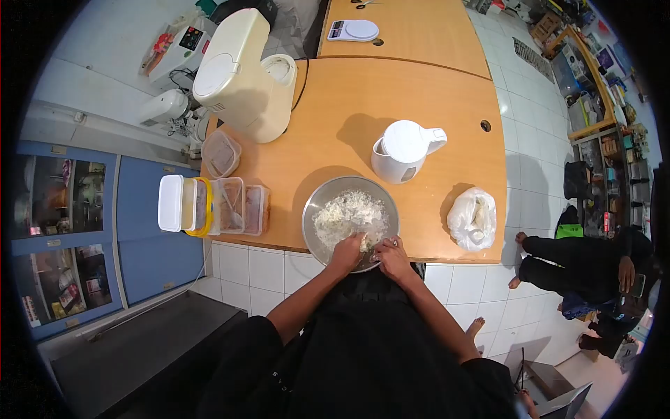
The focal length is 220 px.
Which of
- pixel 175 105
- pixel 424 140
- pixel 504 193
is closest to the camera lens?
pixel 424 140

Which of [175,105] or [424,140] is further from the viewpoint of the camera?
[175,105]

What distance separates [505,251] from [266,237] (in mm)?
1624

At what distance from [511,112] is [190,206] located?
2184mm

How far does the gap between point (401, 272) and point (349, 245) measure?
0.508ft

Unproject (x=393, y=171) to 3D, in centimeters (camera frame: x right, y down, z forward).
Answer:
(16.6, -14.2, 63.9)

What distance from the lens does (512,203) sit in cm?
121.3

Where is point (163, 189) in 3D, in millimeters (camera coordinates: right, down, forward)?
(-497, -78, 453)

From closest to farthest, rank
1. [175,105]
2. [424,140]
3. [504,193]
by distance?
[424,140] → [504,193] → [175,105]

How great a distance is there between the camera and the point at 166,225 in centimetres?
45.7

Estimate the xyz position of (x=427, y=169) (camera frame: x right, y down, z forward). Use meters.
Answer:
(0.284, -0.153, 0.640)

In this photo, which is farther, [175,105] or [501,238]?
[175,105]

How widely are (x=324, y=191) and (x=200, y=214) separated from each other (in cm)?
39.9

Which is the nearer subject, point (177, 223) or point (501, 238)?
point (177, 223)

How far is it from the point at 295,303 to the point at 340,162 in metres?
0.446

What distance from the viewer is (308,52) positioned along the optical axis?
108.2cm

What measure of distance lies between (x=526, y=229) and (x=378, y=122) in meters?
1.505

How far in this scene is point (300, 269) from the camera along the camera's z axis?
1.469 metres

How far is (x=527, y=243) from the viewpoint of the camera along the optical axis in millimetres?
1191

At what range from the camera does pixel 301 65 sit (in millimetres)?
670

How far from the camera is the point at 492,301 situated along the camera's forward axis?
1261 millimetres

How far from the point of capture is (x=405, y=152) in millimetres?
452

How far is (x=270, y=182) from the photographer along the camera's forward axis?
71.1 cm
